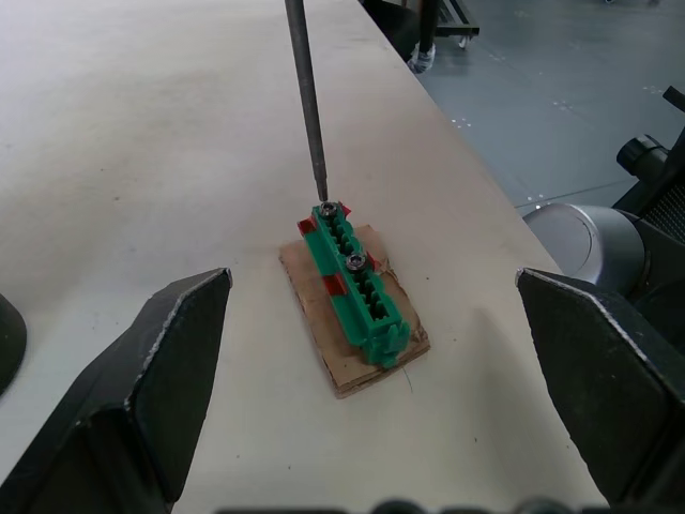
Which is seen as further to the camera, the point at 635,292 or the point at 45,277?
the point at 635,292

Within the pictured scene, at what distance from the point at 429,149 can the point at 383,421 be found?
11.8 cm

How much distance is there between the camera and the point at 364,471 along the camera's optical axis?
0.095 metres

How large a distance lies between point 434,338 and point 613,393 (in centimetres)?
5.4

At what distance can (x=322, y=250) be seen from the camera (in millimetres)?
122

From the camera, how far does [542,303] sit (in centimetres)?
9.0

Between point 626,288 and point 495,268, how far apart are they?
0.195 meters

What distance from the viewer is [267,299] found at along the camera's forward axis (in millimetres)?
126

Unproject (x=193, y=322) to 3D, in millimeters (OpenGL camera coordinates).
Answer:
(-26, -12, -76)

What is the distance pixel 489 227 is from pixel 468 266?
0.83 inches

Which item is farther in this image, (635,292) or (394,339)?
(635,292)

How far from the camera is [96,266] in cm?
13.5

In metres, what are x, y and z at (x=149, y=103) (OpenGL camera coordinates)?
(-0.093, 0.073, -0.204)

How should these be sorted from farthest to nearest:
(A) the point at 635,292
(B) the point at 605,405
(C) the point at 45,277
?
(A) the point at 635,292 → (C) the point at 45,277 → (B) the point at 605,405

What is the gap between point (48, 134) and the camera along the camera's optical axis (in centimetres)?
18.6

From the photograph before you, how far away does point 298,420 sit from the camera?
0.336 ft

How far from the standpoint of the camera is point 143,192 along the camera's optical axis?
0.159m

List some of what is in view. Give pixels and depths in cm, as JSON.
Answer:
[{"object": "tan block", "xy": [330, 334], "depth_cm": 11.4}]
